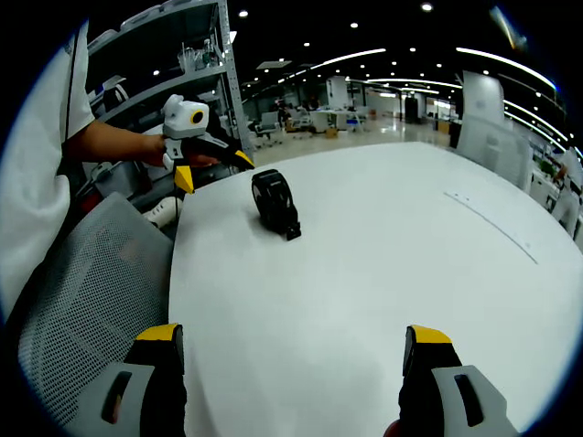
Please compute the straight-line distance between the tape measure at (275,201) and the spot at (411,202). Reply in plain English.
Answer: Straight-line distance, the tape measure at (275,201) to the spot at (411,202): 262mm.
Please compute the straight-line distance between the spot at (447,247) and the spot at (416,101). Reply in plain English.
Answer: Going straight from the spot at (447,247) to the spot at (416,101) covers 6381mm.
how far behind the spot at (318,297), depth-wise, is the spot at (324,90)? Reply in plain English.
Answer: With the spot at (318,297) set to zero depth, the spot at (324,90) sits at 4925mm.
